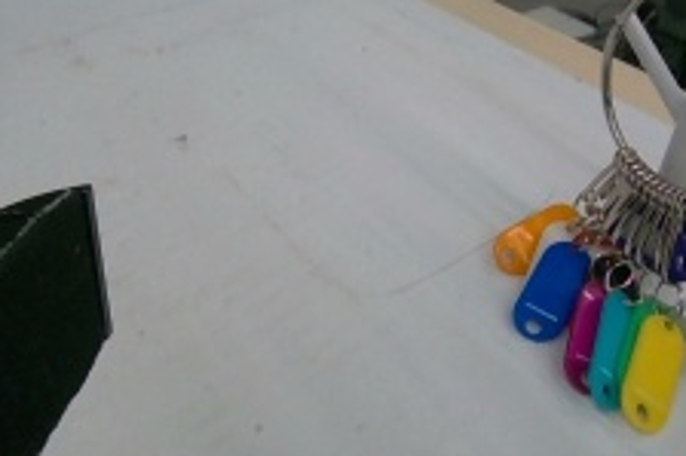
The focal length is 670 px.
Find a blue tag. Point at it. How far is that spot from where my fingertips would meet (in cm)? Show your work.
Where the fingertips would meet: pixel (401, 221), depth: about 11.2 cm
Blue tag: pixel (552, 283), depth: about 28.1 cm
Ahead = object depth - fingertip depth = 28.1 - 11.2 = 16.9 cm
Right of the fingertips: about 7.8 cm
Down from the fingertips: about 3.6 cm
Total distance = sqrt(ahead^2 + right^2 + down^2) = sqrt(16.9^2 + 7.8^2 + 3.6^2) = 19.0 cm
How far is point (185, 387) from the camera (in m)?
0.258
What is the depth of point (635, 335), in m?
0.259
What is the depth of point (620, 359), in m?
0.253
